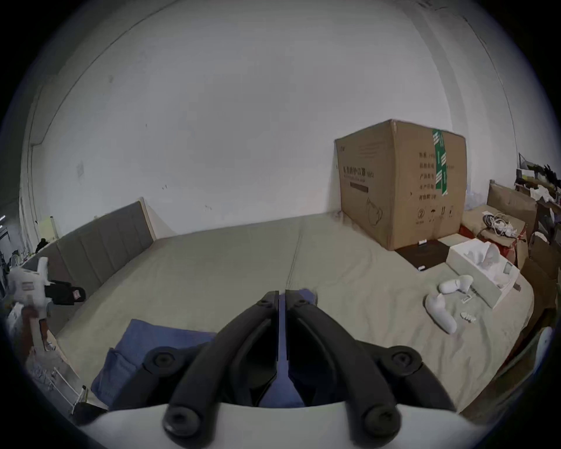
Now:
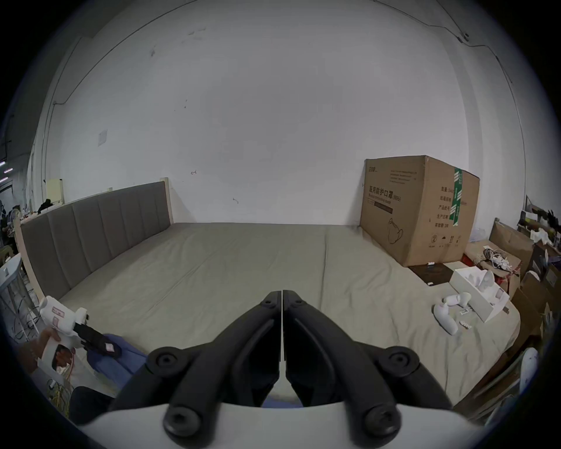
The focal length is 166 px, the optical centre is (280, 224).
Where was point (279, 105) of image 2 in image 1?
[234, 103]
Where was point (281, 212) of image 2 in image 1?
[256, 210]
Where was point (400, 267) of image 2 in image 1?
[385, 252]
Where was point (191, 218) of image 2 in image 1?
[172, 232]
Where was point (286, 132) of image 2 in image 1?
[245, 128]
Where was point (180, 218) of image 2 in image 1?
[161, 234]
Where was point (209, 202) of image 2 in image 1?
[185, 213]
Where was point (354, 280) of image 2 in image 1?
[325, 276]
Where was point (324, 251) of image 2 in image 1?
[296, 246]
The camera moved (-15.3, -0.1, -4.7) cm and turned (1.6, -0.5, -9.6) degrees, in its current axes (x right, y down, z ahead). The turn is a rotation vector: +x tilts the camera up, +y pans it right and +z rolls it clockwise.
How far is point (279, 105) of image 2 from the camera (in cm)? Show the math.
Same point in image 1: (234, 103)
Lens distortion: too large to triangulate
Estimated depth ≈ 95.5 cm
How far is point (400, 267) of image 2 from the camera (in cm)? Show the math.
Same point in image 1: (385, 252)
Lens distortion: too large to triangulate
Estimated depth ≈ 60.8 cm
